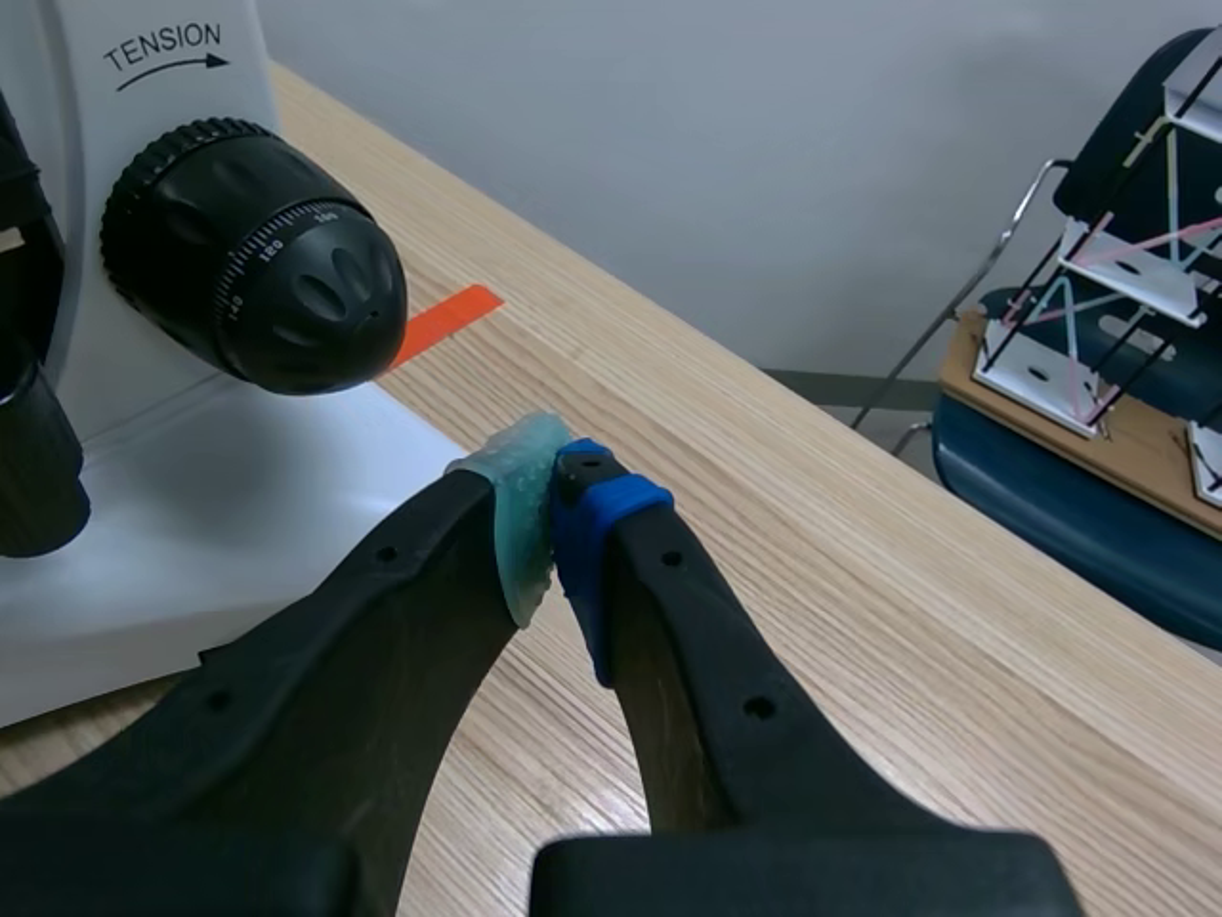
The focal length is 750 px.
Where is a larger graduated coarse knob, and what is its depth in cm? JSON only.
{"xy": [201, 213], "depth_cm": 16.1}
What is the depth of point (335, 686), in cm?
7.3
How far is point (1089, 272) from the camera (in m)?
0.79
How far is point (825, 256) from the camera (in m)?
1.19
